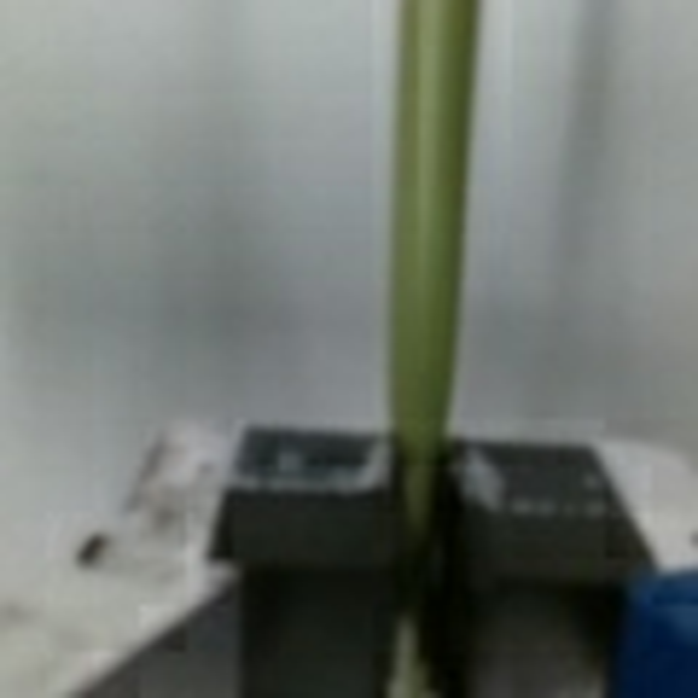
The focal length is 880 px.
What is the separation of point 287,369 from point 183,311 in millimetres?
18

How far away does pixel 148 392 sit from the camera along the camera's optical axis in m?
0.14

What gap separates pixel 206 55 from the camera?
0.12 m

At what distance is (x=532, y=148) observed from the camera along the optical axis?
0.12 m

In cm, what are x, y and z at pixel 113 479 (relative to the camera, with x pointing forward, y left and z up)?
(15.0, 4.5, -1.8)

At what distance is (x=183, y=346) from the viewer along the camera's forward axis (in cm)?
13.8

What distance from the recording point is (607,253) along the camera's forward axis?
12.8cm

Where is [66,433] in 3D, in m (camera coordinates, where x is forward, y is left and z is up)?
(0.148, 0.052, -0.009)

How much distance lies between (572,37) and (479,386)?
5.1cm

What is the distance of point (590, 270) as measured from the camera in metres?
0.13

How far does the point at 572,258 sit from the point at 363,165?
33 millimetres

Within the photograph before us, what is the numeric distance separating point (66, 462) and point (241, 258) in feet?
0.16

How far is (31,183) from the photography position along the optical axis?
130mm

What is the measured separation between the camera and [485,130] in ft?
0.41

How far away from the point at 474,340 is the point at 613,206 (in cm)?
2.8

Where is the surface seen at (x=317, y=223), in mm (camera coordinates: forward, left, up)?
(129, 9, 22)

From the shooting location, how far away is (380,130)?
0.12m
